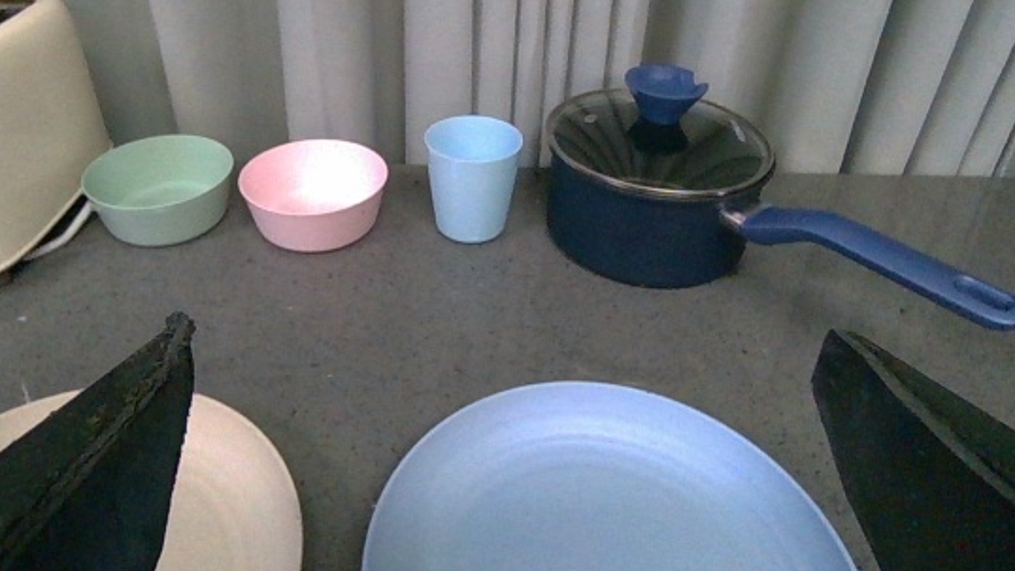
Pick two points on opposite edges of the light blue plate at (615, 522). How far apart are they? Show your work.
Physical span ~ 21.4 cm
Opposite edges: (378, 503), (814, 503)
Span in pixels = 814 - 378 = 436 px
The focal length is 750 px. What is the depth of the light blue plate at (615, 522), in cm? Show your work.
Depth = focal length * physical span / span in pixels = 750 * 21.4 / 436 = 36.8 cm
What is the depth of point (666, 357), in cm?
49.7
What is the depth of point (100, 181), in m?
0.616
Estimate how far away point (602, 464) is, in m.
0.410
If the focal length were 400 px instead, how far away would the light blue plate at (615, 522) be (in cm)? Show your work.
Depth = focal length * physical span / span in pixels = 400 * 21.4 / 436 = 19.6 cm
